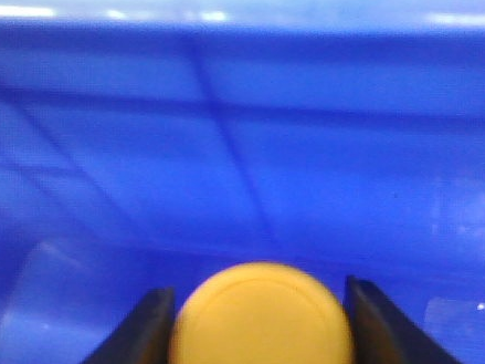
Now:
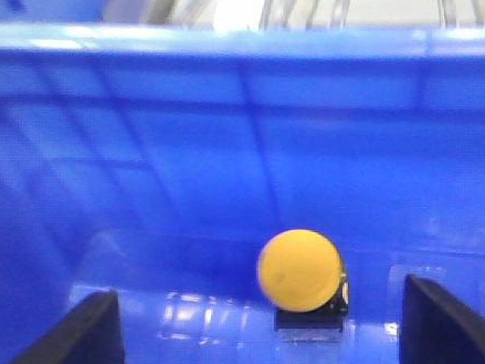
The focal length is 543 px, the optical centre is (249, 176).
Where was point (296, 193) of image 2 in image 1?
[293, 212]
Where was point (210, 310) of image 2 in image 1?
hidden
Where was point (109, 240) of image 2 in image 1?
[55, 252]
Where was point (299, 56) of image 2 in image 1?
[294, 31]
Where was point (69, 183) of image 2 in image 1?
out of view
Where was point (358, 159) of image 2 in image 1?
[387, 179]
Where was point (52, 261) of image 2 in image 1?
out of view
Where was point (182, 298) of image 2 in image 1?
hidden
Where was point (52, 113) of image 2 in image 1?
out of view
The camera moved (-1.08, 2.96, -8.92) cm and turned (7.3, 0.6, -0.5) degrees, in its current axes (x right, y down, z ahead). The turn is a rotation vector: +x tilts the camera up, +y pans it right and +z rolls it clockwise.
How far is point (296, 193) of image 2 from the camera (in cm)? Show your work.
Match in image 1: (293, 212)
Lens distortion: small
With the camera's turn undone = (293, 212) rotated by (-7.3, -0.6, 0.5) degrees = (287, 283)
Disparity in y = 283 - 193 = 90 px
Pixels from centre = 283 - 176 = 107 px
Depth = (focal length × move down - pixels from centre × move ahead) / disparity = (543 × 2.96 - 107 × (-8.92)) / 90 = (1607.28 - (-954.44)) / 90 = 2561.72 / 90 = 28.5 cm
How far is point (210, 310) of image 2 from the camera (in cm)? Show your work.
Match in image 1: hidden, so can't triangulate
Depth ≈ 32.6 cm
